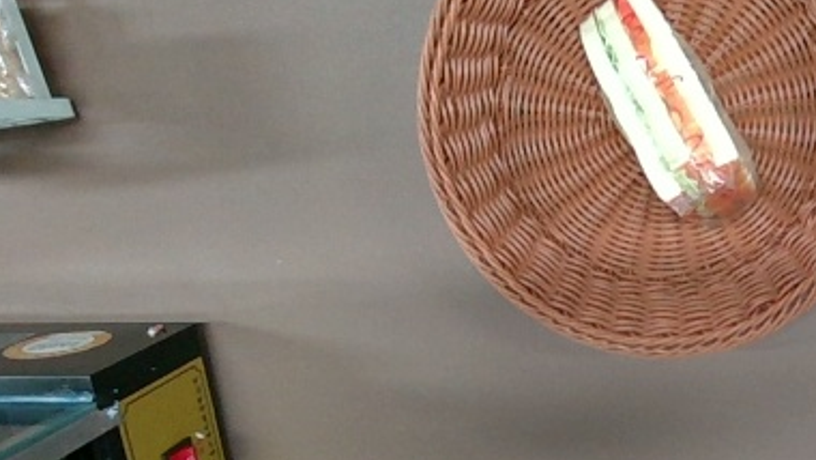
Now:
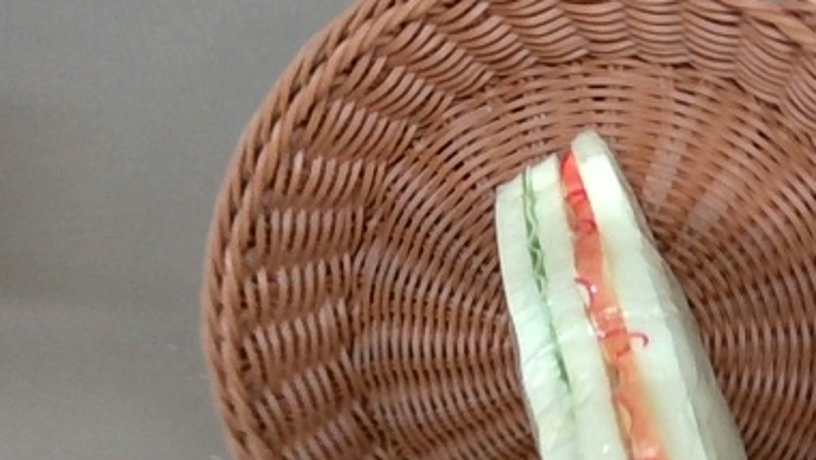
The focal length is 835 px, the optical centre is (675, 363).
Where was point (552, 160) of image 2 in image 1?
[609, 1]
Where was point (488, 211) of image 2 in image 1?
[574, 43]
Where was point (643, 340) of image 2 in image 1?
[679, 78]
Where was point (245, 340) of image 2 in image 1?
[445, 144]
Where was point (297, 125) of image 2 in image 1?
[462, 1]
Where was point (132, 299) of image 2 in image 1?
[358, 148]
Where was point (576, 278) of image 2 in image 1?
[637, 56]
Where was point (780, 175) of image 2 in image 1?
out of view
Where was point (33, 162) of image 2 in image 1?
[291, 68]
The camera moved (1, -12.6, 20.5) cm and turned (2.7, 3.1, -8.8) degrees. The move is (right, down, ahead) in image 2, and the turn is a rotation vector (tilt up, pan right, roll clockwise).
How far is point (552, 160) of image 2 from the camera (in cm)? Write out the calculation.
Match in image 1: (609, 1)
Lens distortion: small
Without the rotation = (609, 1) rotated by (-2.7, -3.1, 8.8) degrees = (618, 36)
Disparity in y = 36 - 160 = -124 px
Pixels from centre = 36 - 363 = -327 px
Depth = (focal length × move down - pixels from centre × move ahead) / disparity = (835 × (-12.6) - (-327) × 20.5) / (-124) = (-10521 - (-6703.5)) / (-124) = -3817.5 / (-124) = 30.8 cm
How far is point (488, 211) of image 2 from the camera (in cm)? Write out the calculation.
Match in image 1: (574, 43)
Lens distortion: small
Without the rotation = (574, 43) rotated by (-2.7, -3.1, 8.8) degrees = (577, 70)
Disparity in y = 70 - 211 = -141 px
Pixels from centre = 70 - 363 = -293 px
Depth = (focal length × move down - pixels from centre × move ahead) / disparity = (835 × (-12.6) - (-293) × 20.5) / (-141) = (-10521 - (-6006.5)) / (-141) = -4514.5 / (-141) = 32.0 cm
